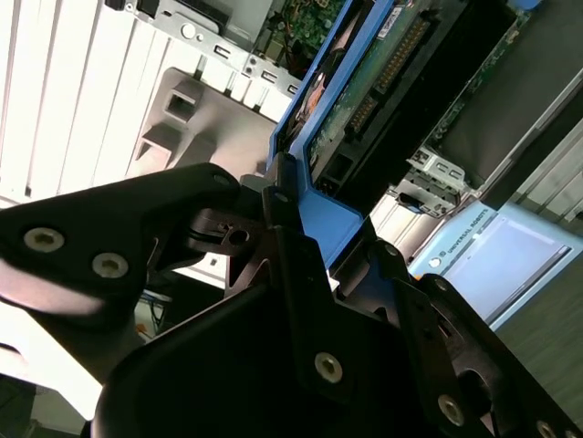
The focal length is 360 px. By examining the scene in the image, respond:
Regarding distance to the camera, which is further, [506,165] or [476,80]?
[476,80]

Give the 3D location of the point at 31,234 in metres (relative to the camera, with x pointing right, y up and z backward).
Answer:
(-0.048, -0.003, -0.066)

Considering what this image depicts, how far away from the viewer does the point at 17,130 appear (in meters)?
0.459

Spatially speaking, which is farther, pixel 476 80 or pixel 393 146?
pixel 476 80

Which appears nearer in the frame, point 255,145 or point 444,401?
point 444,401

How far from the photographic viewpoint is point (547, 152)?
0.991 feet

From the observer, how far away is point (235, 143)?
46.4 cm

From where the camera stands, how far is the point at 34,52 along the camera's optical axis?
0.412 metres

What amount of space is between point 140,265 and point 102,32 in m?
0.438

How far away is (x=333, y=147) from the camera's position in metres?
0.137

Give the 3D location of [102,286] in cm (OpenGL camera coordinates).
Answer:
(-3.4, -1.2, -6.4)

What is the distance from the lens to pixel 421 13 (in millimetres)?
114

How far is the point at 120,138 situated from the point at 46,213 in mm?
444

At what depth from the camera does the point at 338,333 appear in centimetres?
7.5

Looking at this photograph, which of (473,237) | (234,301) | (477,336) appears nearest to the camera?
(234,301)

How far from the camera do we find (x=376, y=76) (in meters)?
0.124

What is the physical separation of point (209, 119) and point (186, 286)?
1.105m

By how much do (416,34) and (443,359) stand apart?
0.098m

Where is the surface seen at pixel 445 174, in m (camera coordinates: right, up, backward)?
(0.133, 0.038, -0.310)

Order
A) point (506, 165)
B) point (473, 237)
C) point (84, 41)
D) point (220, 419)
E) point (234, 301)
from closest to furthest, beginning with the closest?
1. point (220, 419)
2. point (234, 301)
3. point (506, 165)
4. point (84, 41)
5. point (473, 237)

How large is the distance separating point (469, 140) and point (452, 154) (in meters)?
0.026

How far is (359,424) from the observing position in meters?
0.065
